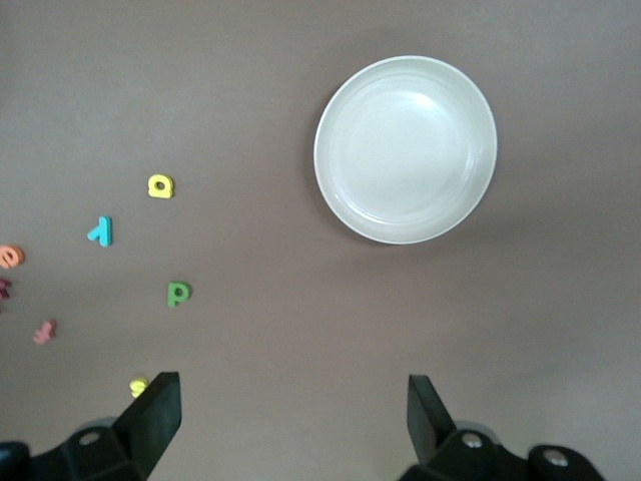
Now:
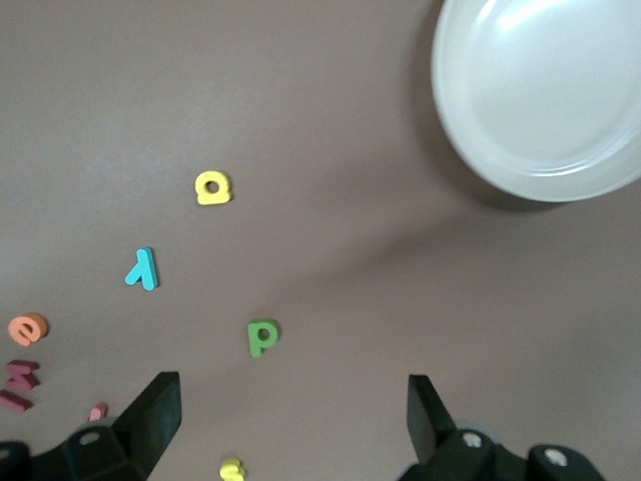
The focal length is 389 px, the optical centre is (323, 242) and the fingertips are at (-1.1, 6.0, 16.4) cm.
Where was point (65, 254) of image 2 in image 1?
[47, 209]
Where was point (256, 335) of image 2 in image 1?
[173, 292]
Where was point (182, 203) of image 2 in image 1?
[137, 192]
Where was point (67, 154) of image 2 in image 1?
[61, 141]
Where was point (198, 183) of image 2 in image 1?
[151, 181]
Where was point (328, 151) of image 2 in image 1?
[243, 178]
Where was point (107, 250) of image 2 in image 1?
[78, 212]
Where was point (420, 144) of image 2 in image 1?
[305, 186]
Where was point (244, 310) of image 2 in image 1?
[169, 272]
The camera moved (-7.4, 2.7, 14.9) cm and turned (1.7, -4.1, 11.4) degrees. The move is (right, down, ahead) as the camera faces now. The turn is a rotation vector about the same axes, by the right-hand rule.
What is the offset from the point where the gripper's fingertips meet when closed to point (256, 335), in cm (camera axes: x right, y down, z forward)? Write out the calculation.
Same point in image 1: (173, 292)
Lens distortion: small
With the camera's turn undone = (173, 292) rotated by (-1.7, 4.1, -11.4) degrees = (217, 328)
Disparity in x = 217 - 256 = -39 px
Pixels from centre = 217 - 323 = -106 px
Depth = (focal length * move right - pixels from centre * move ahead) / disparity = (389 * (-7.4) - (-106) * 14.9) / (-39) = (-2878.6 - (-1579.4)) / (-39) = -1299.2 / (-39) = 33.3 cm
Right of the camera = (x - centre x) * depth / focal length = (256 - 323) * 33.3 / 389 = -5.7 cm
Down from the camera = (y - centre y) * depth / focal length = (335 - 242) * 33.3 / 389 = 8.0 cm
Offset = (right, down, depth) - fingertips = (-5.7, 8.0, 33.3) - (-1.1, 6.0, 16.4) = (-4.6, 2.0, 16.9) cm
If I closed now, would that point be between the fingertips? no
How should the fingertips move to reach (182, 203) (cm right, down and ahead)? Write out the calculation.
Same point in image 1: (137, 192)
Lens distortion: small
With the camera's turn undone = (137, 192) rotated by (-1.7, 4.1, -11.4) degrees = (165, 239)
Disparity in y = 239 - 203 = 36 px
Pixels from centre = 239 - 242 = -3 px
Depth = (focal length * move down - pixels from centre * move ahead) / disparity = (389 * 2.7 - (-3) * 14.9) / 36 = (1050.3 - (-44.7)) / 36 = 1095 / 36 = 30.4 cm
Right of the camera = (x - centre x) * depth / focal length = (182 - 323) * 30.4 / 389 = -11.0 cm
Down from the camera = (y - centre y) * depth / focal length = (203 - 242) * 30.4 / 389 = -3.0 cm
Offset = (right, down, depth) - fingertips = (-11.0, -3.0, 30.4) - (-1.1, 6.0, 16.4) = (-9.9, -9.0, 14.0) cm
If I closed now, would that point be between the fingertips? no
